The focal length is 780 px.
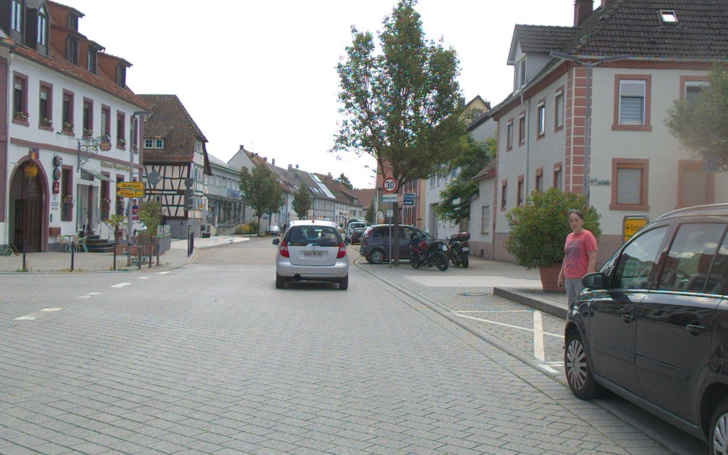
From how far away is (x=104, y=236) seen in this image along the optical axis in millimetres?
41234

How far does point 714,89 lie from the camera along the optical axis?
12254mm

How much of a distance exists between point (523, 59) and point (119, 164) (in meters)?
22.5

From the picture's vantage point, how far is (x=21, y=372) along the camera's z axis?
7.84 metres

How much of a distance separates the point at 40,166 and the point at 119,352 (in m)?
27.5

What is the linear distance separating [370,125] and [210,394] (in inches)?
967

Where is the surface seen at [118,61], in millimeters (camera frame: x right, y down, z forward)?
(-14090, -9087, 44877)

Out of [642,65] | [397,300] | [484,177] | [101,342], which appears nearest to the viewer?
[101,342]

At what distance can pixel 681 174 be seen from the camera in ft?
88.9

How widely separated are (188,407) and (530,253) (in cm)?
1111

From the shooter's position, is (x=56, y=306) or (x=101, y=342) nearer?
(x=101, y=342)

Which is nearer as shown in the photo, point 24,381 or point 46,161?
point 24,381

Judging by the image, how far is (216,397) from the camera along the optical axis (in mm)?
6812

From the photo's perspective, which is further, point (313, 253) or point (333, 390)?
point (313, 253)

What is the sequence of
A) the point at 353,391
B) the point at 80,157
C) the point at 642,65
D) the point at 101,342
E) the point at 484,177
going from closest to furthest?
the point at 353,391, the point at 101,342, the point at 642,65, the point at 80,157, the point at 484,177

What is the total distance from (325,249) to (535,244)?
16.0 ft

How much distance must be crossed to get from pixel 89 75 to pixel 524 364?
3615cm

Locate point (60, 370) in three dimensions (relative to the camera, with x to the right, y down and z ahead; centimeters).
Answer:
(-311, 140, 803)

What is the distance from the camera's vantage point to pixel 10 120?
102 feet

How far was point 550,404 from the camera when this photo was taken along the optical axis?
21.7 feet

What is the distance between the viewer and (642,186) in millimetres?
27352

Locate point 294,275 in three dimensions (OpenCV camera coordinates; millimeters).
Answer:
(-1613, 1067, 18062)

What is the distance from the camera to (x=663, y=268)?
17.7 ft
